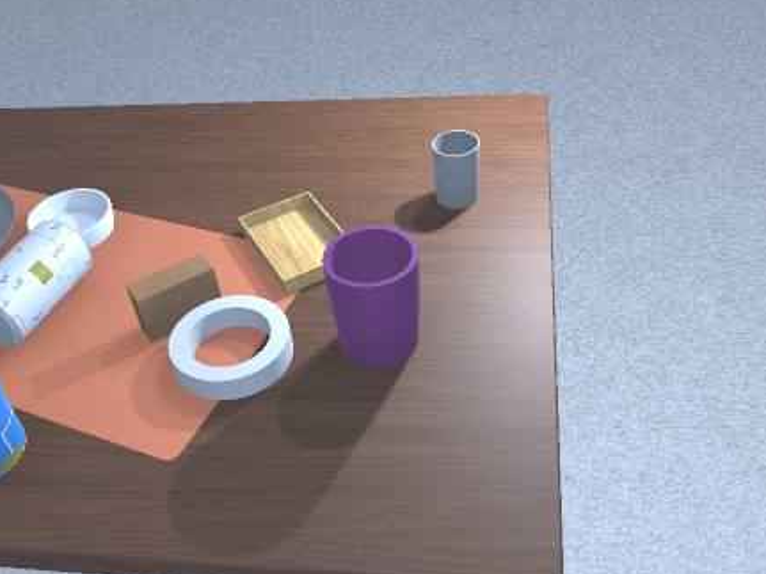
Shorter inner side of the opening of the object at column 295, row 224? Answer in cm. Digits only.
7.8
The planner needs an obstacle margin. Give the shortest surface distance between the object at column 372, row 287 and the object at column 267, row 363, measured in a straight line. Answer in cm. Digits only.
4.2
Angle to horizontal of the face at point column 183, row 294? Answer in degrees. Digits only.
90
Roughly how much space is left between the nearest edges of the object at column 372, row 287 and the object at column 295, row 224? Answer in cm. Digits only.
6.7
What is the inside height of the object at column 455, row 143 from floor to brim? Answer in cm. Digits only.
6.2
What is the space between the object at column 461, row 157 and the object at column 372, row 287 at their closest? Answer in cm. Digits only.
16.2
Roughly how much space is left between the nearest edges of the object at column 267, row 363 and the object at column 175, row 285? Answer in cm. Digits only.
0.7
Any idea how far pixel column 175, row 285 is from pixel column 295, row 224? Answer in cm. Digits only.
17.9
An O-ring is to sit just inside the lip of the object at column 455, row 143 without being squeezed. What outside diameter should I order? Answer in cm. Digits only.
4.5
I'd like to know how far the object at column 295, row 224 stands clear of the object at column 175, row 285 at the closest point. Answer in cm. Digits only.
5.9
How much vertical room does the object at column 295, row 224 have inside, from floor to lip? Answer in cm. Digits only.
1.6
